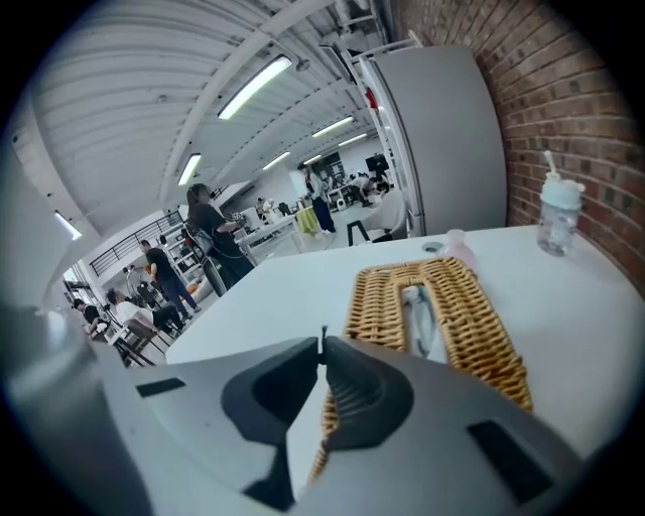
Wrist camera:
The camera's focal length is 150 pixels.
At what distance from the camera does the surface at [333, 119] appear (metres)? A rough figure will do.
3.48 m

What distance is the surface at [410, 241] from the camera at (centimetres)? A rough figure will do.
41 cm

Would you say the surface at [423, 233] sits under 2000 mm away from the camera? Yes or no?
yes

